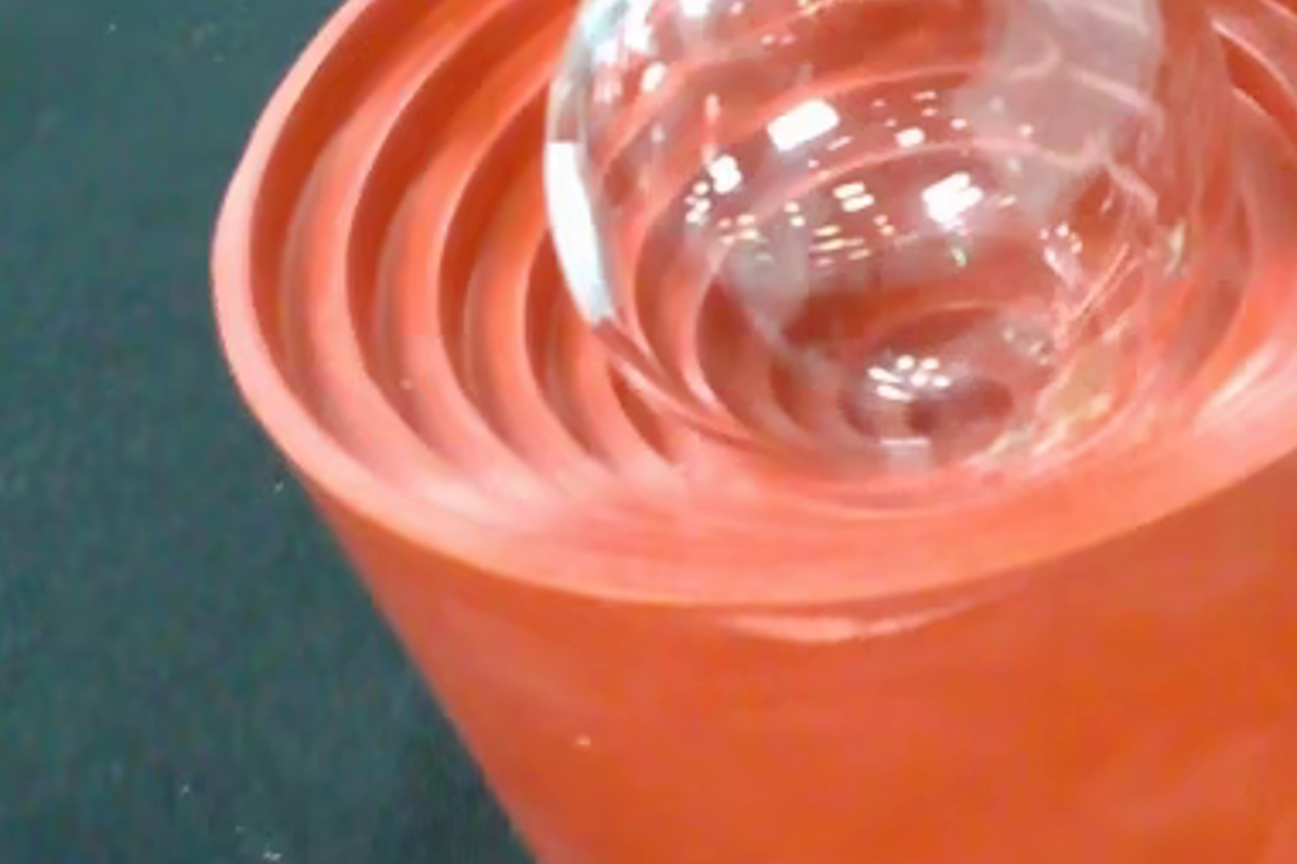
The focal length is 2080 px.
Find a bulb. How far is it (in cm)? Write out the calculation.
Pixel: (885, 138)
Opposite edges: (547, 150), (1148, 150)
Size in pixels = 1148 - 547 = 601 px
True size ≈ 4.1 cm
Depth = focal length · true size / size in pixels = 2080 · 4.1 / 601 = 14.2 cm
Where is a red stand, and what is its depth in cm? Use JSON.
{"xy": [1015, 753], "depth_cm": 12.2}
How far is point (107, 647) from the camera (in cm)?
19.4
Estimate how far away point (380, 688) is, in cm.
18.3
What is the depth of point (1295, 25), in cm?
15.6
